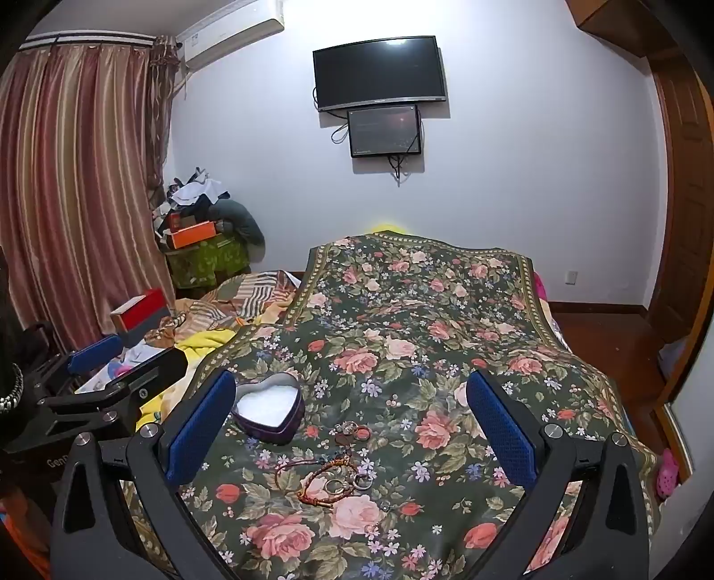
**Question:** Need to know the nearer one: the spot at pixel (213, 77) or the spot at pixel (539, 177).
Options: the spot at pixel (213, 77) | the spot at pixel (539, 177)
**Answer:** the spot at pixel (539, 177)

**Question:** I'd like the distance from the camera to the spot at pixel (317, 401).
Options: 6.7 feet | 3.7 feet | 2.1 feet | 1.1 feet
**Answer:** 1.1 feet

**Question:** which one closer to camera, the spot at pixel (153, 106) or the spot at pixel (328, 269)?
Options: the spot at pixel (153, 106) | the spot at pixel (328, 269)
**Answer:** the spot at pixel (328, 269)

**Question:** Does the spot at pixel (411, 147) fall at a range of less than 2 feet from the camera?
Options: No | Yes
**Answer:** No

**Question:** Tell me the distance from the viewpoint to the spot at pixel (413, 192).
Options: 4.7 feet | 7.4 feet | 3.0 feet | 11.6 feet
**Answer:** 4.7 feet

